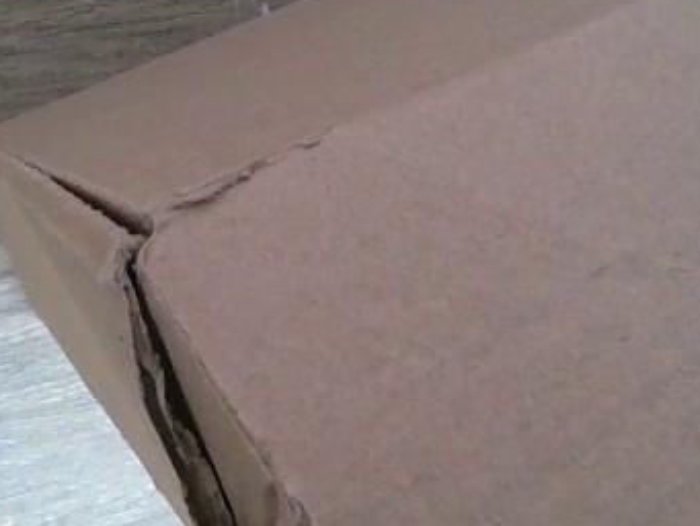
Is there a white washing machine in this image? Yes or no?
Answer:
no
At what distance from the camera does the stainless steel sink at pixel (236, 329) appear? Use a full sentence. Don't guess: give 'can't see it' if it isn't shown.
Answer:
can't see it
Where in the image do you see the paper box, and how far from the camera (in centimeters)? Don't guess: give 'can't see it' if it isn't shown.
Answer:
(584, 321), 9.4 centimetres
